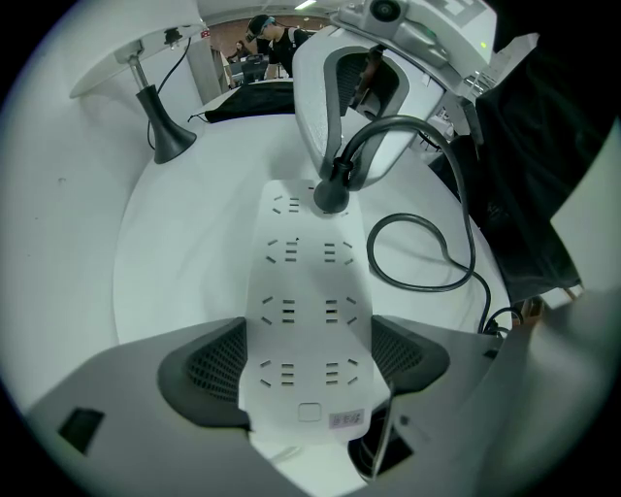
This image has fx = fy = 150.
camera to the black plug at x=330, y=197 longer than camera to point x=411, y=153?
no
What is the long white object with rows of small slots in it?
It is a power strip.
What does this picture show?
A fisheye view shows robot grippers around a white power strip on a round white table, with a black plug and cord held above it.
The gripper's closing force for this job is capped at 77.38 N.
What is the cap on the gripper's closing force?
The closing force is capped at 77.38 N.
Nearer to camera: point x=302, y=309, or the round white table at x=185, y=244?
point x=302, y=309
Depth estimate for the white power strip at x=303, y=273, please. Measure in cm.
10.2
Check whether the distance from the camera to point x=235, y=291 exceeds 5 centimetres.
yes
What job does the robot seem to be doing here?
It seems to be plugging a black power cord into a power strip.
